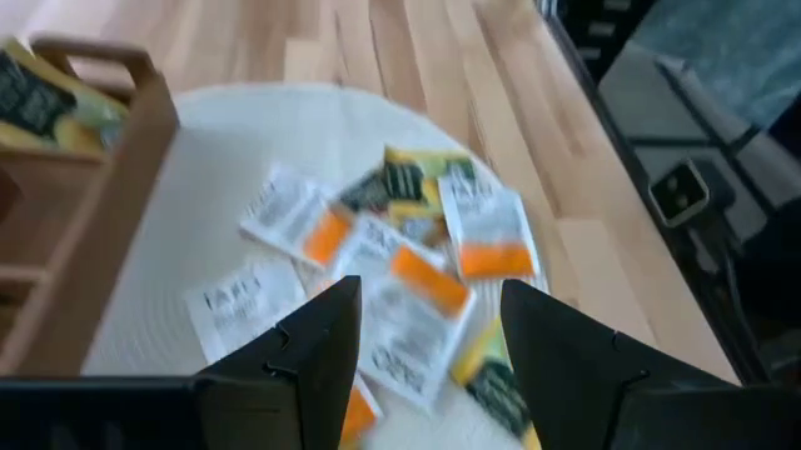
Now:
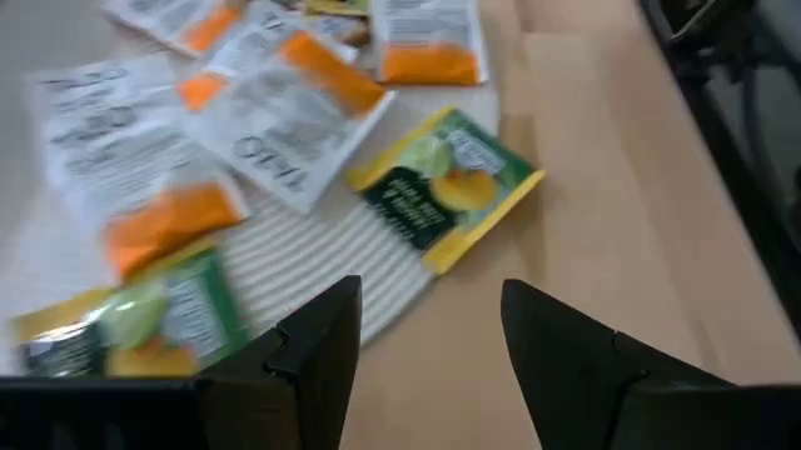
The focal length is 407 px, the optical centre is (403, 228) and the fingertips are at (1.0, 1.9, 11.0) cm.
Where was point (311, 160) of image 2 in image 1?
[426, 364]
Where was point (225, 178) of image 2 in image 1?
[362, 384]
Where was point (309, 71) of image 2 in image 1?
[414, 283]
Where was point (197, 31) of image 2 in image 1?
[315, 244]
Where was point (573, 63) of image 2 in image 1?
[598, 246]
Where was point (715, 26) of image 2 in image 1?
[700, 223]
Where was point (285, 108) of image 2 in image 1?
[401, 318]
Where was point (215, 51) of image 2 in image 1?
[336, 265]
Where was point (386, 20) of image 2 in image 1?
[458, 224]
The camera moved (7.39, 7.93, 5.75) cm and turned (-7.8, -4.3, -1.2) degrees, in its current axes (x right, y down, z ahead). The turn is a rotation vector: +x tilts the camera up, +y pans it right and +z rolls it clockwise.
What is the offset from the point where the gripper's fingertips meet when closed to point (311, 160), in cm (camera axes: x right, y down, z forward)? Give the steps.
Same point in image 1: (426, 364)
Lens distortion: small
With the camera's turn undone = (426, 364) rotated by (7.8, 4.3, 1.2) degrees = (453, 306)
Shift in y = 306 − 160 = 146 px
Pixels from centre = 306 − 228 = 78 px
Depth = (focal length × move down − pixels from centre × move ahead) ÷ shift = (407 × 7.93 − 78 × 5.75) ÷ 146 = (3227.51 − 448.5) ÷ 146 = 2779.01 ÷ 146 = 19.0 cm
Right of the camera = (x − centre x) × depth ÷ focal length = (311 − 403) × 19.0 ÷ 407 = -4.3 cm
Down from the camera = (y − centre y) × depth ÷ focal length = (160 − 228) × 19.0 ÷ 407 = -3.2 cm
Offset = (right, down, depth) − fingertips = (-4.3, -3.2, 19.0) − (1.0, 1.9, 11.0) = (-5.3, -5.1, 8.0) cm
If I closed now, would that point be between the fingertips? no
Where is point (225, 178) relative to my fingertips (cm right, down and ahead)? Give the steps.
Same point in image 1: (362, 384)
Lens distortion: small
With the camera's turn undone = (362, 384) rotated by (7.8, 4.3, 1.2) degrees = (391, 322)
Shift in x = 391 − 225 = 166 px
Pixels from centre = 391 − 403 = -12 px
Depth = (focal length × move right − pixels from centre × move ahead) ÷ shift = (407 × 7.39 − (-12) × 5.75) ÷ 166 = (3007.73 − (-69)) ÷ 166 = 3076.73 ÷ 166 = 18.5 cm
Right of the camera = (x − centre x) × depth ÷ focal length = (225 − 403) × 18.5 ÷ 407 = -8.1 cm
Down from the camera = (y − centre y) × depth ÷ focal length = (178 − 228) × 18.5 ÷ 407 = -2.3 cm
Offset = (right, down, depth) − fingertips = (-8.1, -2.3, 18.5) − (1.0, 1.9, 11.0) = (-9.1, -4.2, 7.5) cm
If I closed now, would that point be between the fingertips? no
